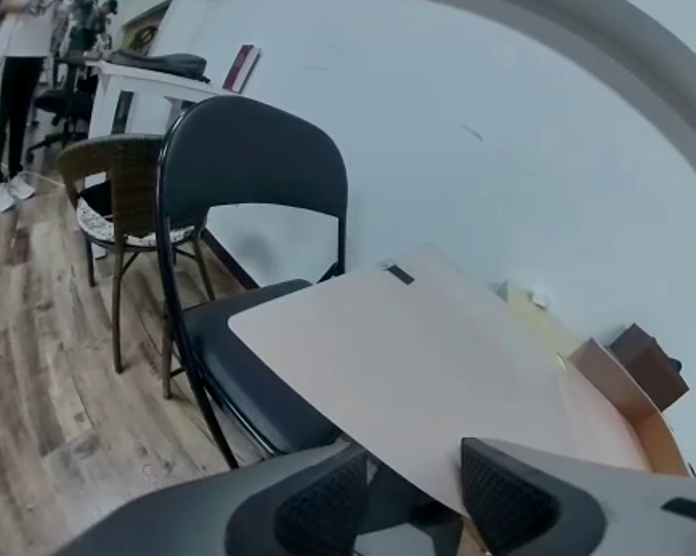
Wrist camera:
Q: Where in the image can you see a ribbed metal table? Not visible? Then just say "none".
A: none
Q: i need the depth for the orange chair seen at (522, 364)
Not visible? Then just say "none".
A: none
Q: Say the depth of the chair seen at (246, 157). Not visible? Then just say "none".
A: About 44.7 centimeters.
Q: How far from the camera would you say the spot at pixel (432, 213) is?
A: About 63.7 centimeters.
